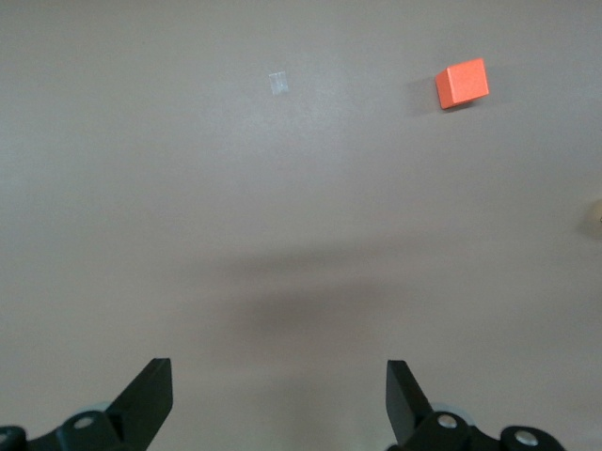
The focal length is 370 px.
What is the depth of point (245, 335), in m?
0.597
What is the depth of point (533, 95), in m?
0.536
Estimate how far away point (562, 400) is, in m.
0.611
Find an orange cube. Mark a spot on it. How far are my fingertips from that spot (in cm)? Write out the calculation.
Where the fingertips would meet: pixel (281, 367), depth ≈ 16.4 cm
Orange cube: pixel (463, 82), depth ≈ 49.4 cm
Ahead = object depth − fingertip depth = 49.4 − 16.4 = 33.0 cm
Right of the fingertips ≈ 22.7 cm
Down from the fingertips ≈ -26.4 cm
Distance = √(ahead² + right² + down²) = √(33.0² + 22.7² + (-26.4)²) = 48.0 cm
